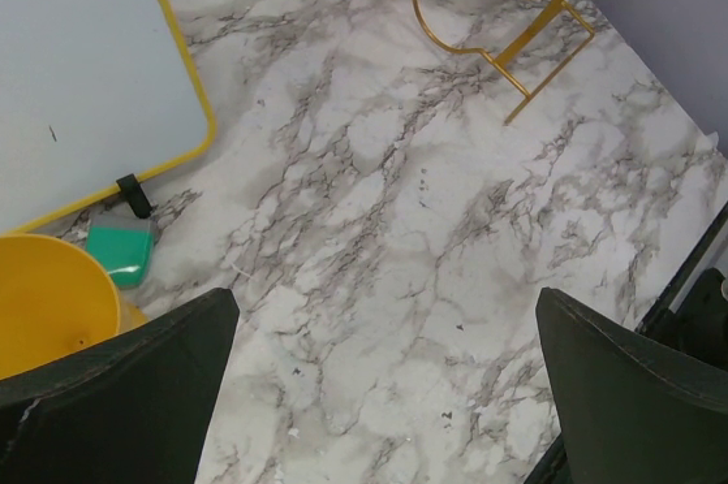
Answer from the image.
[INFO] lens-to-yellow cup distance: 295 millimeters
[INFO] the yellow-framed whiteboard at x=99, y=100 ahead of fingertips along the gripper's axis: 212 millimeters
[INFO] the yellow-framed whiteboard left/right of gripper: Left
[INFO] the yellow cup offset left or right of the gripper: Left by 199 millimeters
